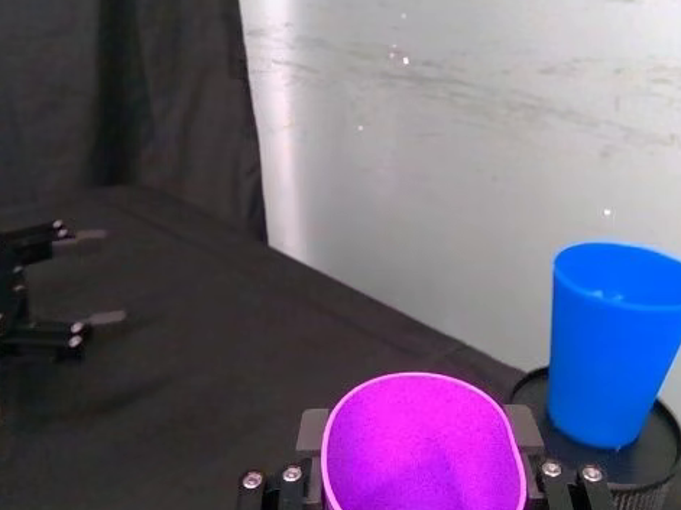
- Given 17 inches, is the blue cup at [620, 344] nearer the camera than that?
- Yes
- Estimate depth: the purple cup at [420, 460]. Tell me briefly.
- The purple cup at [420, 460] has a depth from the camera of 6.6 inches.
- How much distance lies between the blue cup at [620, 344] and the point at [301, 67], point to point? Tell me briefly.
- The blue cup at [620, 344] and the point at [301, 67] are 32.5 inches apart.
